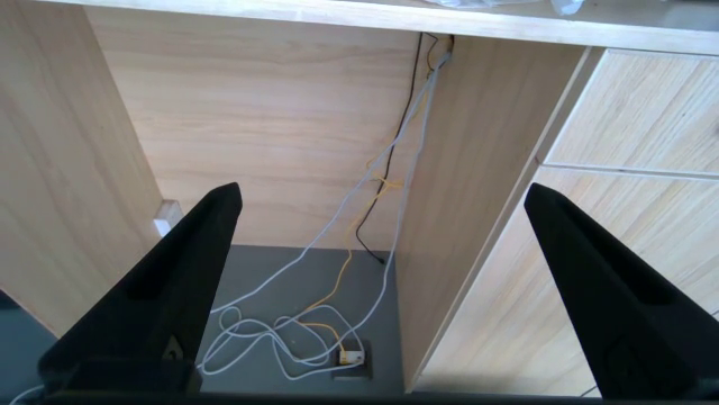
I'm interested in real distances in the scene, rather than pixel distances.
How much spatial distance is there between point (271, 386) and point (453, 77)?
3.071 ft

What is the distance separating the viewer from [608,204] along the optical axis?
1.470ft

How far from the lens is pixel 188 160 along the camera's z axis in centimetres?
106.8

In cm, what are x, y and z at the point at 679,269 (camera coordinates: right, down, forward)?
(45.0, 7.9, 54.6)

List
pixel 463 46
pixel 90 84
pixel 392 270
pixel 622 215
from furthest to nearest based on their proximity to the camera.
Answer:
pixel 392 270, pixel 90 84, pixel 463 46, pixel 622 215

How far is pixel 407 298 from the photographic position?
1083 millimetres

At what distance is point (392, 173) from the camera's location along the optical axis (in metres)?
1.082

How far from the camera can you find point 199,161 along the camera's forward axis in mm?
1071

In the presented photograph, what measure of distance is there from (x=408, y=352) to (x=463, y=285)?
488 millimetres

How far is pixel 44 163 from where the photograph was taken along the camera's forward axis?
0.712 meters

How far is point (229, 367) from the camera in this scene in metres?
1.092

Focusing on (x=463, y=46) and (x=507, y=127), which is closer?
(x=507, y=127)

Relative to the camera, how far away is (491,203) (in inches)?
20.46

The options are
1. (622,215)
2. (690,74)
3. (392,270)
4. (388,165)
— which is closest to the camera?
(690,74)

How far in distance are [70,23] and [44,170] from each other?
303 mm

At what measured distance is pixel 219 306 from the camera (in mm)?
1199

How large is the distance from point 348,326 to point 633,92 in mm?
985

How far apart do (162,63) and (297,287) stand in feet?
2.424

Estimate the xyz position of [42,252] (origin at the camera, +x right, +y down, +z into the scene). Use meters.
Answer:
(-0.623, 0.074, 0.730)

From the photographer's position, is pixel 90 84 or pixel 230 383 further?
pixel 230 383

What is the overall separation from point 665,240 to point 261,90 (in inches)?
32.69

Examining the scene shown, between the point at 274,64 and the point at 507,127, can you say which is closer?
the point at 507,127

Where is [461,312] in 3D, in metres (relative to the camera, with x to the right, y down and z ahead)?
(0.169, 0.170, 0.655)
